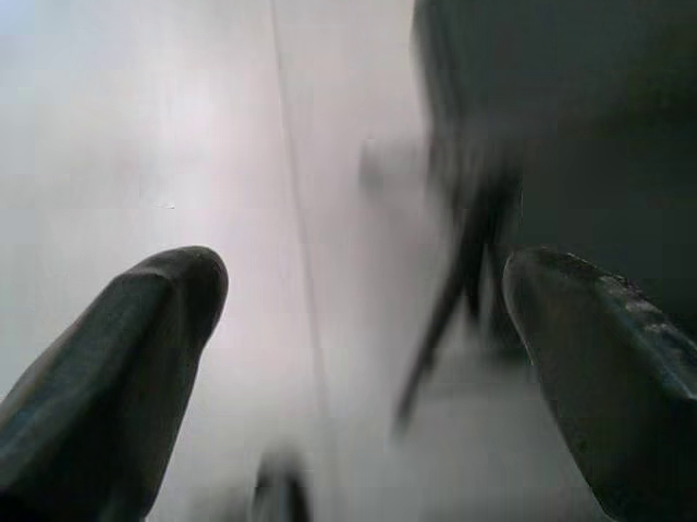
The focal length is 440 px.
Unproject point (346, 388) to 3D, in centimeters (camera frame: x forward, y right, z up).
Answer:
(65.6, -0.3, -19.8)

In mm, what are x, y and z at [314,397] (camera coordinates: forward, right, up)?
(654, -51, -210)

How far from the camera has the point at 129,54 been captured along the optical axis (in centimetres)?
86.3

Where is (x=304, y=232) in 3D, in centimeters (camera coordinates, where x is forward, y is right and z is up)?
(73.9, -7.4, 4.0)

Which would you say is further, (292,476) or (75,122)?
(75,122)

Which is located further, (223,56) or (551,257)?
(223,56)

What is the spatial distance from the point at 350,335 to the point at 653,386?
0.629 meters

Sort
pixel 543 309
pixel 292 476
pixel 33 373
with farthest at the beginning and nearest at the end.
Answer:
1. pixel 292 476
2. pixel 543 309
3. pixel 33 373

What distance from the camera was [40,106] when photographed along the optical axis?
83.6cm

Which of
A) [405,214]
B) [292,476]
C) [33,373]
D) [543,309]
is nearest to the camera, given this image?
[33,373]

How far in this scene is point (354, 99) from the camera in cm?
81.2

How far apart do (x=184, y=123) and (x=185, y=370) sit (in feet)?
2.705

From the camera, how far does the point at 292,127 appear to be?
80.1 centimetres

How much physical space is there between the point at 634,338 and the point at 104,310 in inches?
3.11

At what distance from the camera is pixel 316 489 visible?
2.011 feet

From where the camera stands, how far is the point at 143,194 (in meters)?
0.773

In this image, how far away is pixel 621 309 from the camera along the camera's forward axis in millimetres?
67

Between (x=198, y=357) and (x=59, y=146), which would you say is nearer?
(x=198, y=357)

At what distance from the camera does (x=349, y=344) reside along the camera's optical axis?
677 millimetres

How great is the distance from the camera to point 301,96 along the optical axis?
82.0cm

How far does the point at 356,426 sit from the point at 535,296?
59.8 centimetres

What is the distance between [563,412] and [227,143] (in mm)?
795

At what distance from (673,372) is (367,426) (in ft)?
2.036
